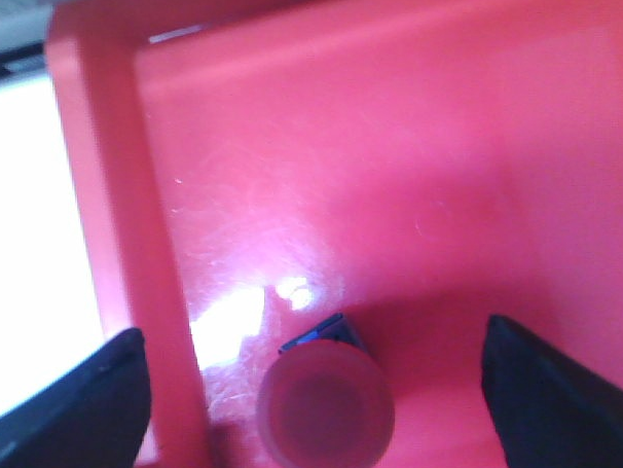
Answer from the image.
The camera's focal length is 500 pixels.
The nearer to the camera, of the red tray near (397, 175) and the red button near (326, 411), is the red button.
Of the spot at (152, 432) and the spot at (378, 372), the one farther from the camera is the spot at (152, 432).
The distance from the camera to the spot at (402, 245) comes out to 0.212 m.
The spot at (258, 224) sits 0.218 m from the camera.
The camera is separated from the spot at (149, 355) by 0.200 m.
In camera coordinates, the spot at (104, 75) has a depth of 0.218 m.
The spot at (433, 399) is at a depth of 0.207 m.
